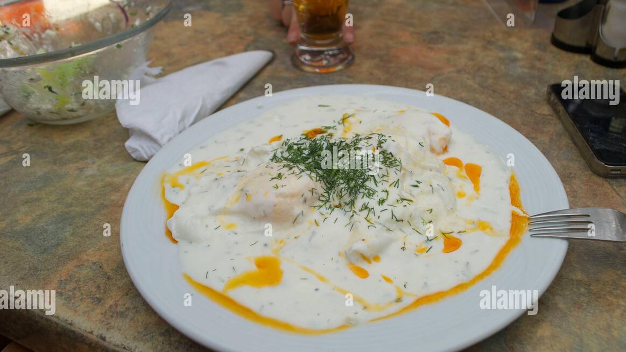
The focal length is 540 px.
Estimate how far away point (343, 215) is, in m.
0.327
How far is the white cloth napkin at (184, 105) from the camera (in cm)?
47.5
